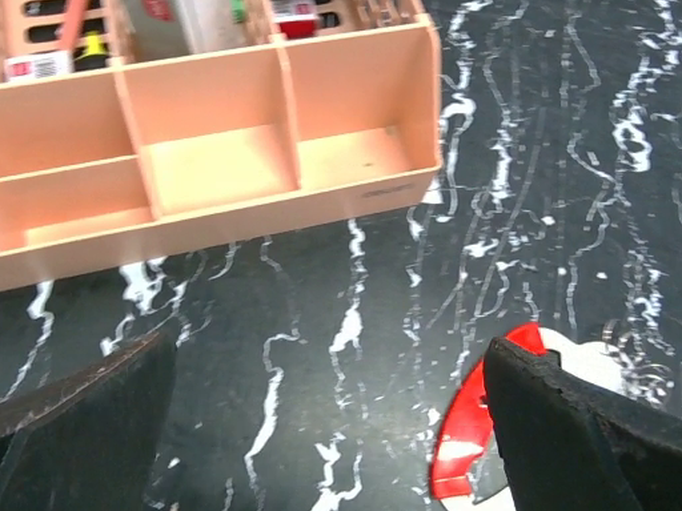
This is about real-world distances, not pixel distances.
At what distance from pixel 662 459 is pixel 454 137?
12.60 inches

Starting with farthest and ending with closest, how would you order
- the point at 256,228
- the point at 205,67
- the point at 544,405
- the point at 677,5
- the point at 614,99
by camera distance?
1. the point at 677,5
2. the point at 614,99
3. the point at 256,228
4. the point at 205,67
5. the point at 544,405

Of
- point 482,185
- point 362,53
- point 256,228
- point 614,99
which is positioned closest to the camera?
point 362,53

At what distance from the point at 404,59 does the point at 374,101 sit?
0.037m

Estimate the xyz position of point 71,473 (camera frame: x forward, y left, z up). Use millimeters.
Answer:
(89, 48, -38)

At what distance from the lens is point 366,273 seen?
32.0cm

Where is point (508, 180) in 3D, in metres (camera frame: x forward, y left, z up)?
(0.357, -0.113, 0.051)

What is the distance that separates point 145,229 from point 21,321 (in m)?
0.092

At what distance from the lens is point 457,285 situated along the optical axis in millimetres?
323

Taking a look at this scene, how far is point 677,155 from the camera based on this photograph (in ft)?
1.247

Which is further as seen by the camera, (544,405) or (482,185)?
(482,185)

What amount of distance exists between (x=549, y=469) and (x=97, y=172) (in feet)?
0.821

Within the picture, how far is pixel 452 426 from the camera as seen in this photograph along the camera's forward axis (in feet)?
0.947

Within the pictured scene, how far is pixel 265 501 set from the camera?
0.265 metres

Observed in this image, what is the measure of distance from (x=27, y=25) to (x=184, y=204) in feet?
0.627

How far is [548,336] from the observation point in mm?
315

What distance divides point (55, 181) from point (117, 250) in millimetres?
48

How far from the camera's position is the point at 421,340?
307mm

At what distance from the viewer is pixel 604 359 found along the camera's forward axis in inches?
12.31

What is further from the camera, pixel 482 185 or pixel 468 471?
pixel 482 185

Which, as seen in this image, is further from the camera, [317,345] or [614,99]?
[614,99]

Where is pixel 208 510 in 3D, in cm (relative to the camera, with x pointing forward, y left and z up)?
(26.0, 6.8, -13.1)

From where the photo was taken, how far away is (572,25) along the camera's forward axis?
0.420 metres
